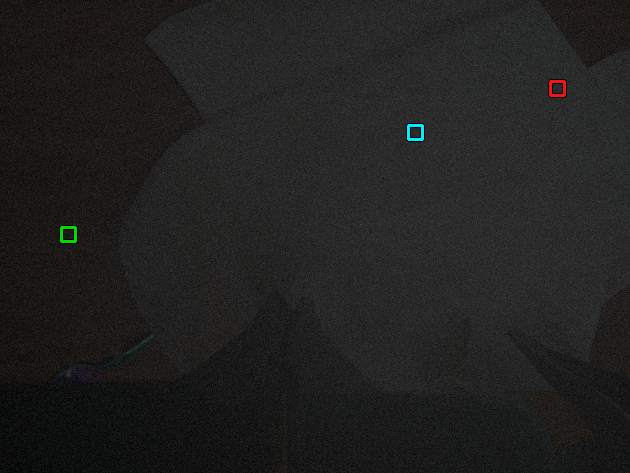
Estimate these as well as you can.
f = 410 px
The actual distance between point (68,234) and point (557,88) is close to 35.7 cm.
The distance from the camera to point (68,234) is 23.6 cm.
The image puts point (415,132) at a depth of 29.3 cm.
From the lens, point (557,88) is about 31.0 cm away.
